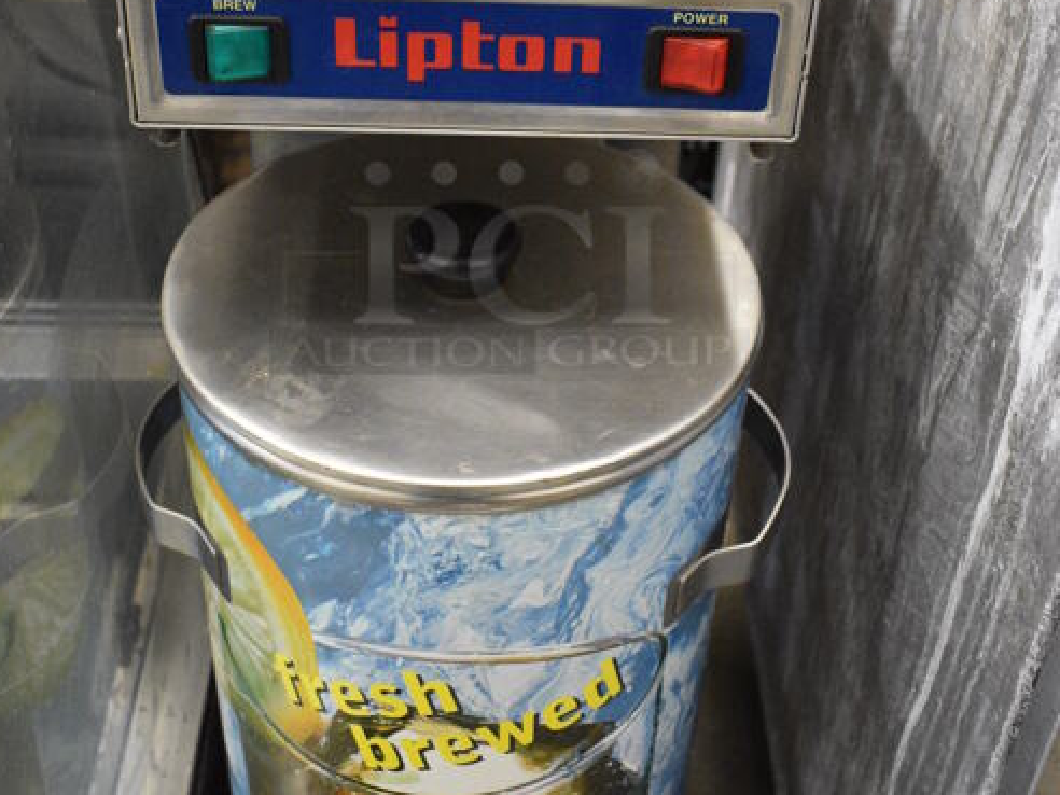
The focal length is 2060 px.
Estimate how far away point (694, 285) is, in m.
0.851
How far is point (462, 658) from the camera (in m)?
0.783
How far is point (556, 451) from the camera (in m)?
0.763
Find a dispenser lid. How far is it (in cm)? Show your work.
Position in the image: (449, 352)
Opposite edges: (164, 317), (759, 317)
Size in the image = 759 - 164 = 595 px
Real size ~ 24.0 cm
Distance from the camera = focal length * real size / size in the image = 2060 * 24.0 / 595 = 83.1 cm
